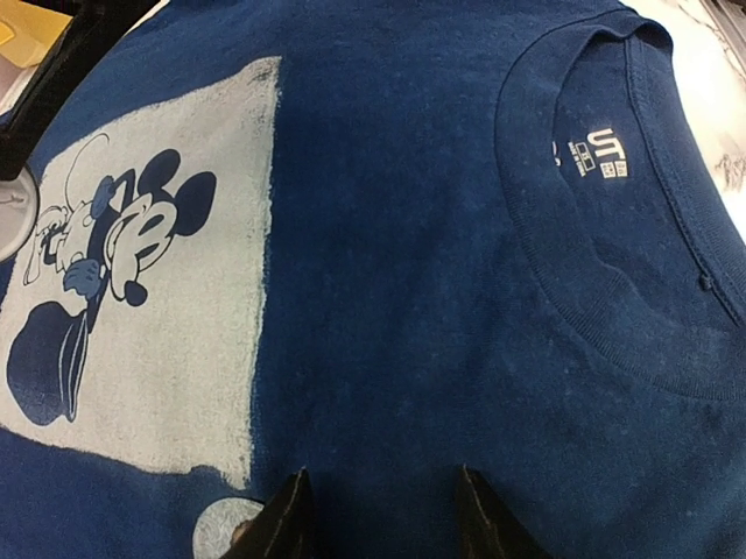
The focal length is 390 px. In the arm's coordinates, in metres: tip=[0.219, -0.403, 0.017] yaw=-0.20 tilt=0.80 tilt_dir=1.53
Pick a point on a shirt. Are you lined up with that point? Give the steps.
Shirt: at (396, 292)
Going straight down, the gripper lands at: (385, 490)
Offset right in the picture ≈ 0.004 m
Offset up in the picture ≈ 0.055 m
Picture right, in the arm's axes = (cos(yaw), sin(yaw)) = (cos(-0.20), sin(-0.20)) = (0.980, -0.199)
Picture up, in the arm's axes = (-sin(yaw), cos(yaw)) = (0.199, 0.980)
Move = offset right × picture right + offset up × picture up = 0.004 × (0.980, -0.199) + 0.055 × (0.199, 0.980) = (0.015, 0.053) m
Goal = tip + move = (0.219, -0.403) + (0.015, 0.053) = (0.234, -0.350) m
Distance to move = √(0.015² + 0.053²) = 0.055 m
Lined up (within 0.02 m)? 0.055 ≥ 0.02, so no
